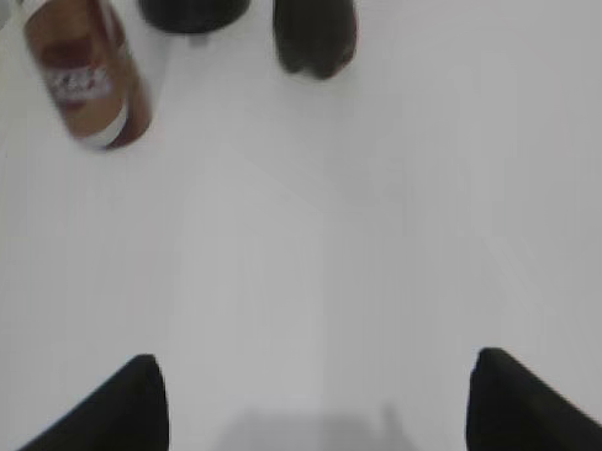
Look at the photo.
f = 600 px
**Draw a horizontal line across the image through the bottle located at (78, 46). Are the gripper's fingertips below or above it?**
Below.

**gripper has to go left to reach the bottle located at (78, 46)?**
Yes.

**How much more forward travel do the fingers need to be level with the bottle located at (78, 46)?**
0.232 m.

